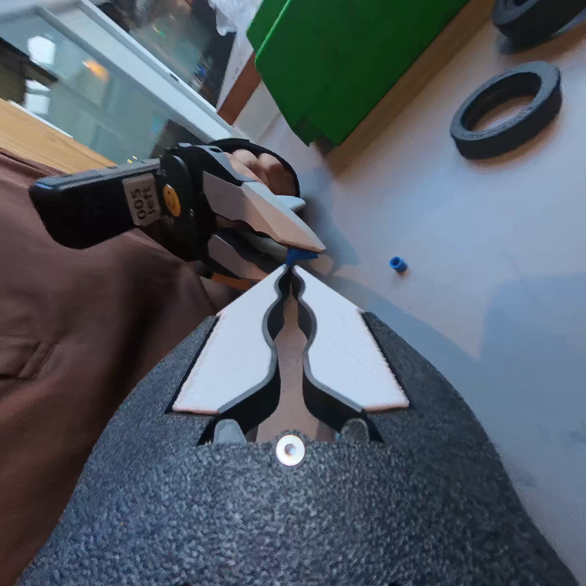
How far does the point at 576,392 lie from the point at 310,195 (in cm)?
23.7

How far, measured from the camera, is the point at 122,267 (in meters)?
0.235

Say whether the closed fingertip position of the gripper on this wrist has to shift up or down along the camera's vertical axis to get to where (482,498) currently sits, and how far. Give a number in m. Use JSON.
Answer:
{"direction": "down", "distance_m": 0.054}

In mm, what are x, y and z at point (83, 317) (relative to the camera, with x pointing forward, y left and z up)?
(202, 172, -20)

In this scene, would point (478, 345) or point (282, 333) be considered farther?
point (282, 333)

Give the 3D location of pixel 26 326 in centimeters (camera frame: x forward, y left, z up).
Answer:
(17.8, 19.3, -2.4)

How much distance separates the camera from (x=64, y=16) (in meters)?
2.995

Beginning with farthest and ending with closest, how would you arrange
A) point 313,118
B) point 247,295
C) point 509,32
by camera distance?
point 313,118
point 509,32
point 247,295

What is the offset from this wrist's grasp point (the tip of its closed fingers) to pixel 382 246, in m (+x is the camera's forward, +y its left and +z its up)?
(0.013, -0.061, 0.017)

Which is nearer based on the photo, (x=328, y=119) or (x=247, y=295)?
(x=247, y=295)

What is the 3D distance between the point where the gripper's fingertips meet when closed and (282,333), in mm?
80

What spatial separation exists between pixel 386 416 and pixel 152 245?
0.301m

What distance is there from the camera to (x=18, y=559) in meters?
0.129

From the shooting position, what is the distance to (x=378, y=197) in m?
0.185

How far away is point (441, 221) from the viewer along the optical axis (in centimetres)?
14.0

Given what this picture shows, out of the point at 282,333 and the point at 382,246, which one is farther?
the point at 282,333

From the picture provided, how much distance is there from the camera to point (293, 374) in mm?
187

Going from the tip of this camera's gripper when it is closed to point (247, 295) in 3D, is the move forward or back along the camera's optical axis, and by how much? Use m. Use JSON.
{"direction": "back", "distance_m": 0.045}

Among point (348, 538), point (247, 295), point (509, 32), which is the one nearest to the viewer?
point (348, 538)

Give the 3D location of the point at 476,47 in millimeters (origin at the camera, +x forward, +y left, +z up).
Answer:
(164, -123, 164)

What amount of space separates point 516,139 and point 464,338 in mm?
101

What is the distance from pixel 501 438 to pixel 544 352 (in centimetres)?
3.6

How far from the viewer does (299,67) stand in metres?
0.190

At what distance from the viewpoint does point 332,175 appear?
0.242 metres

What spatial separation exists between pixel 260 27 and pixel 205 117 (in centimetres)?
466.8

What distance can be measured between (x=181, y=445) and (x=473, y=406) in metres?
0.111

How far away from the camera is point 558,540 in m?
0.076
